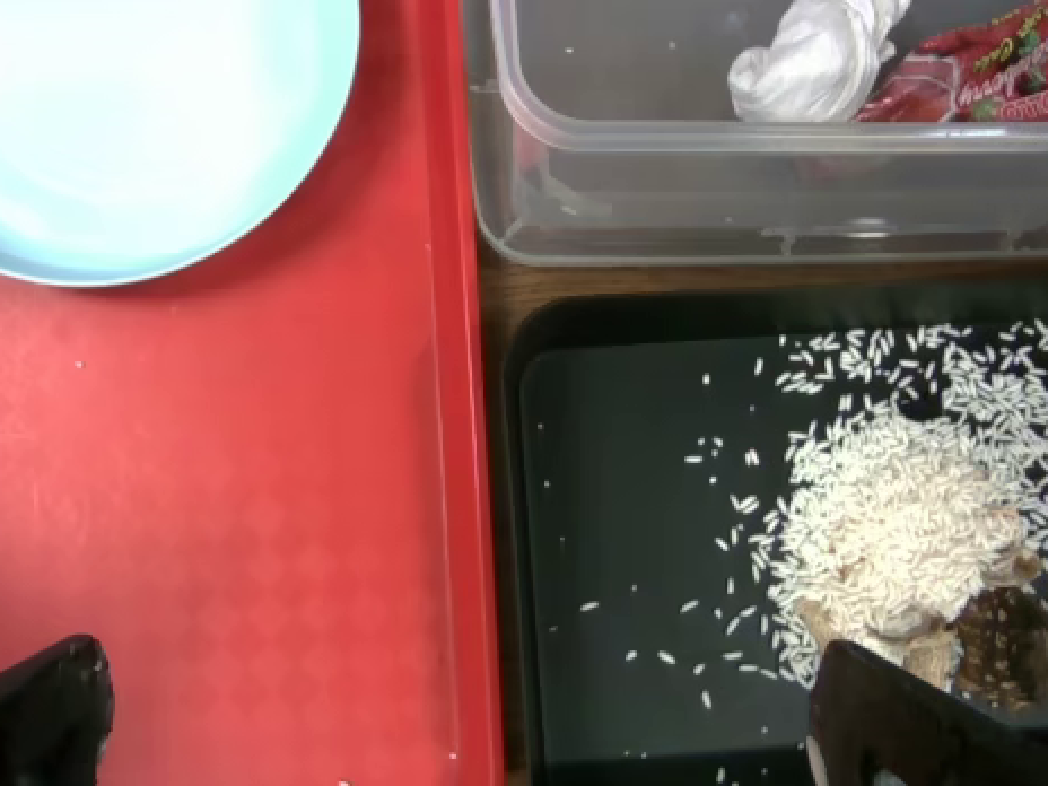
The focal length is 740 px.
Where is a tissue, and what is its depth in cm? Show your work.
Pixel: (807, 71)
Endpoints: (732, 62), (881, 62)
Apparent size = 881 - 732 = 149 px
Physical size ≈ 5.0 cm
Distance from the camera = focal length × physical size / apparent size = 740 × 5.0 / 149 = 24.8 cm
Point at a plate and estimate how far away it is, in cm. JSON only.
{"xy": [95, 114], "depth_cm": 27.2}
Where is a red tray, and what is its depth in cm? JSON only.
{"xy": [199, 520], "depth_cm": 25.8}
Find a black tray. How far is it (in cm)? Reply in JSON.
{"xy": [615, 455], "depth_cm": 26.3}
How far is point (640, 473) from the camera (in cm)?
26.3
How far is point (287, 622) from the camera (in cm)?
25.5
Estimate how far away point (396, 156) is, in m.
0.273
